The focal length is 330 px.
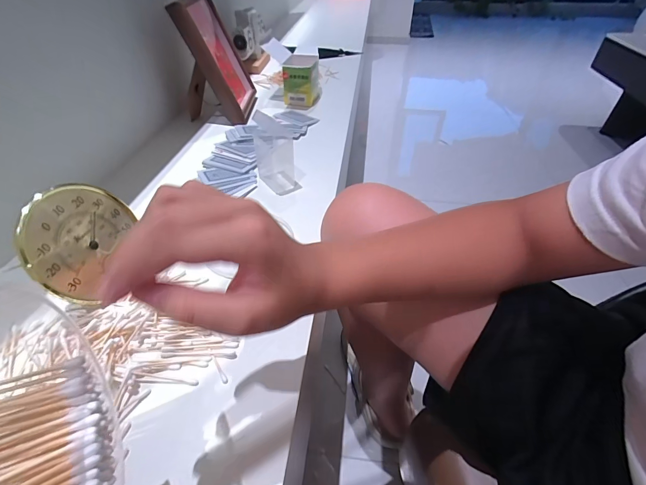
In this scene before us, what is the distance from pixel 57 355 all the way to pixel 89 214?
0.140m

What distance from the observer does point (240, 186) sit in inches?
20.08

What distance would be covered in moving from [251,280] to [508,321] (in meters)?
0.248

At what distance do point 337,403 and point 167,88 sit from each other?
866 millimetres

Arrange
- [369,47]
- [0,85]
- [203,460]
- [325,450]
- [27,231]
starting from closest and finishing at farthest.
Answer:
[203,460] < [27,231] < [0,85] < [325,450] < [369,47]

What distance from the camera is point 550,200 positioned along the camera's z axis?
0.263m

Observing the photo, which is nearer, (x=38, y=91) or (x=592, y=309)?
(x=592, y=309)

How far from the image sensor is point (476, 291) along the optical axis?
0.274 metres

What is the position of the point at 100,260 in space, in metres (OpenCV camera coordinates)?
(-0.234, 0.019, 0.350)

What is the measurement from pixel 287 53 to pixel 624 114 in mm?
1429

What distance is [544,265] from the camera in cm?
26.3

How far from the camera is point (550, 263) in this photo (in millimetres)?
261

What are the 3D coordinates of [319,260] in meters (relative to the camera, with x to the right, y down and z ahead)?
(-0.002, 0.012, 0.226)

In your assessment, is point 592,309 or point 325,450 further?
point 325,450

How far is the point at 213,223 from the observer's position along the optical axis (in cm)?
16.3

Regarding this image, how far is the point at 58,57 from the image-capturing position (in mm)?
643

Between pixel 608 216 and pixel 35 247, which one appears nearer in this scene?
pixel 608 216

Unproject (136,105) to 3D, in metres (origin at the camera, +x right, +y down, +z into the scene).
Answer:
(-0.411, -0.300, 0.730)

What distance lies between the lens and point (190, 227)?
158mm

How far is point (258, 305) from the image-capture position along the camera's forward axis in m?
0.174

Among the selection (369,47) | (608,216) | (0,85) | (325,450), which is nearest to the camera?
(608,216)

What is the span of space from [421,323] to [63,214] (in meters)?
0.366

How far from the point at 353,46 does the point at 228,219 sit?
2429mm
